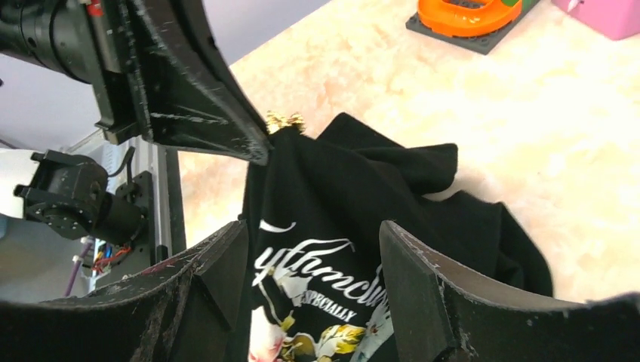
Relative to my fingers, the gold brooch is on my left.
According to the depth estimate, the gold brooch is 9 in from the camera.
